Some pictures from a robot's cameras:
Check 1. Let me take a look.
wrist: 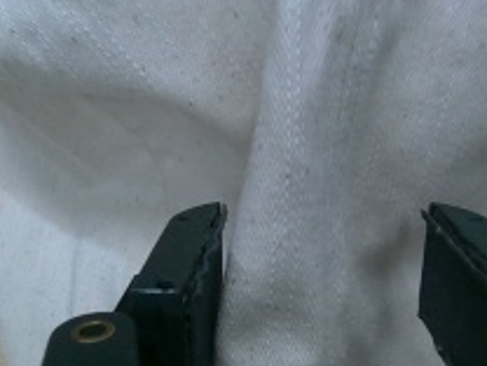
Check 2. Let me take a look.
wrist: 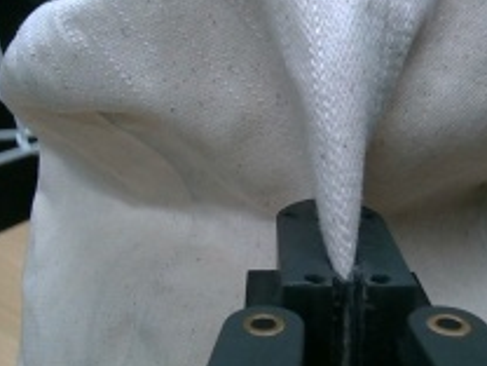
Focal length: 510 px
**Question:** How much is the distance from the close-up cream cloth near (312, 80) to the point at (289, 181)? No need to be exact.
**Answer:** 44 mm

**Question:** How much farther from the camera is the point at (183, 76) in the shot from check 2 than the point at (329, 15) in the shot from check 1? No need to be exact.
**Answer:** 47 mm

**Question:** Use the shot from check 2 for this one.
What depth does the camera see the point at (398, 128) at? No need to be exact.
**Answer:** 114 mm

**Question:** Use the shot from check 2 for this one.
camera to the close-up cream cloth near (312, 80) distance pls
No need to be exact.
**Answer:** 92 mm

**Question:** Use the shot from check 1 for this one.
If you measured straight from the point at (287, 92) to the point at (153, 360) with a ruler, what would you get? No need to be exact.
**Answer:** 44 mm

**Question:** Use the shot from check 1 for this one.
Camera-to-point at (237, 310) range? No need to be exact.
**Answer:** 83 mm

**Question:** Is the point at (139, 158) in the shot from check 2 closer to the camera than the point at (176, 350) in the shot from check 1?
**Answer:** no

